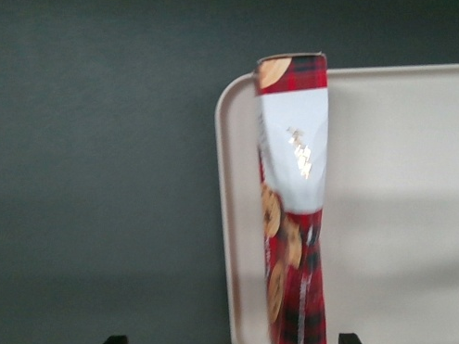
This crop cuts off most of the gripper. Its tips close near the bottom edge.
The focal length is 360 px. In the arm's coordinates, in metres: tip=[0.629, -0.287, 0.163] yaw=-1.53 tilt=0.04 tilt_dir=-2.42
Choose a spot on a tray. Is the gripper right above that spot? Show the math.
Tray: at (439, 224)
Going straight down, the gripper lands at: (239, 244)
Error right in the picture ≈ 0.182 m
Error up in the picture ≈ 0.016 m
Picture right, in the arm's axes = (cos(yaw), sin(yaw)) = (cos(-1.53), sin(-1.53)) = (0.041, -0.999)
Picture up, in the arm's axes = (-sin(yaw), cos(yaw)) = (0.999, 0.041)
Move = error right · picture right + error up · picture up = 0.182 · (0.041, -0.999) + 0.016 · (0.999, 0.041) = (0.023, -0.181) m
New position = tip + move = (0.629, -0.287) + (0.023, -0.181) = (0.652, -0.468) m
Distance to move = √(0.023² + (-0.181)²) = 0.182 m
Lined up (within 0.02 m)? 0.182 ≥ 0.02, so no
